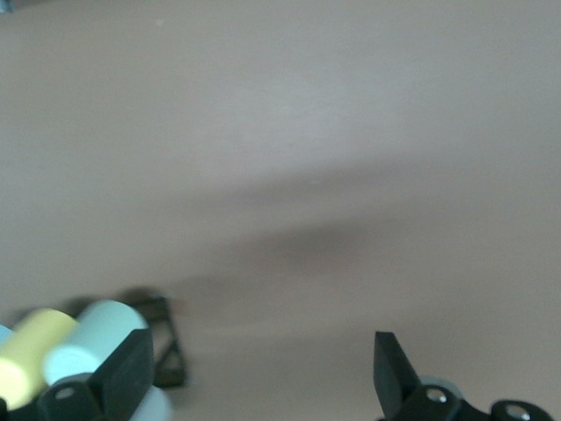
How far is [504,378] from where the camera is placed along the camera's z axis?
0.519 meters

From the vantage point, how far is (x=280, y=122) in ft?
1.557

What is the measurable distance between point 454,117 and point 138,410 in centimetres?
50.4

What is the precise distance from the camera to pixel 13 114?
49.3 cm

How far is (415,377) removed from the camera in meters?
0.115

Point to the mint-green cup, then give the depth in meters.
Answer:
(91, 343), 0.394 meters

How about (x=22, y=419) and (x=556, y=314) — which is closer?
(x=22, y=419)

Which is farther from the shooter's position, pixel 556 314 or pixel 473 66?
pixel 556 314

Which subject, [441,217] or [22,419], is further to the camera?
[441,217]

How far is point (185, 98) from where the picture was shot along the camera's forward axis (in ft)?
1.562

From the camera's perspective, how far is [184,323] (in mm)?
531

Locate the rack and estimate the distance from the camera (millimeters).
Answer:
[164,347], 532 millimeters

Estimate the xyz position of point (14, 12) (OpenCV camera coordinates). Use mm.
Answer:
(-331, -247, 470)

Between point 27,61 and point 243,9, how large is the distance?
28.3 cm

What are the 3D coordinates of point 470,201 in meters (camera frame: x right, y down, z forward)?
(0.246, -0.011, 0.478)

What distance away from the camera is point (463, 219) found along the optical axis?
482 mm

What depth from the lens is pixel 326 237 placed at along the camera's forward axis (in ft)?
1.633

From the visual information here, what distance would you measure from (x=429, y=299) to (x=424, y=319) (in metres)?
0.029

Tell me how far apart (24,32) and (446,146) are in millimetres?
550
